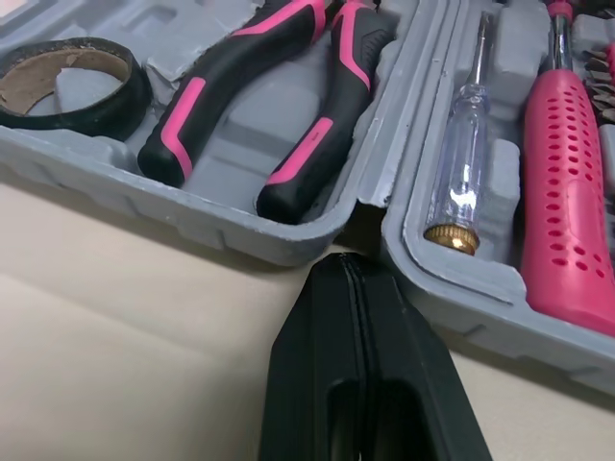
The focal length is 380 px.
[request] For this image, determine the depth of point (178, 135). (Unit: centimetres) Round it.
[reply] ~10 cm
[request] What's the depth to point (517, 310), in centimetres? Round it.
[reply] ~7 cm
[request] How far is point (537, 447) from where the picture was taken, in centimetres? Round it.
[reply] ~8 cm
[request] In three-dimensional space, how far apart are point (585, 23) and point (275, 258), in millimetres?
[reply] ~167 mm
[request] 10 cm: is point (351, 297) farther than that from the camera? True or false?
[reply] False
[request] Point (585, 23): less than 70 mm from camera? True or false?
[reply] False
